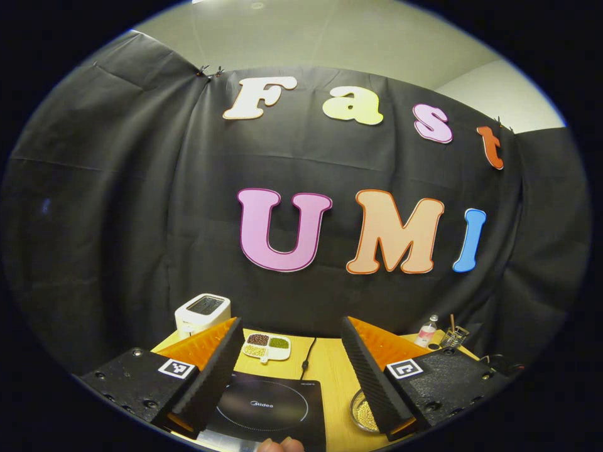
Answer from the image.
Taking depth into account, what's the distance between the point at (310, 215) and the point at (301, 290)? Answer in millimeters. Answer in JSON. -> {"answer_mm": 281}
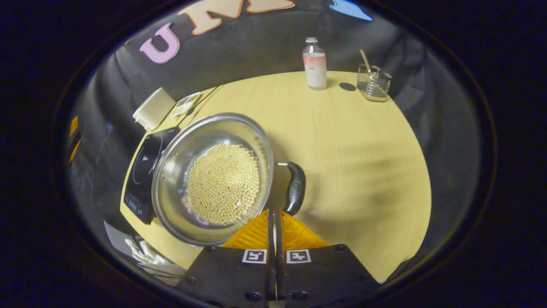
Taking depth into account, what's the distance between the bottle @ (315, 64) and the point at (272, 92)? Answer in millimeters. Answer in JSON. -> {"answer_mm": 171}
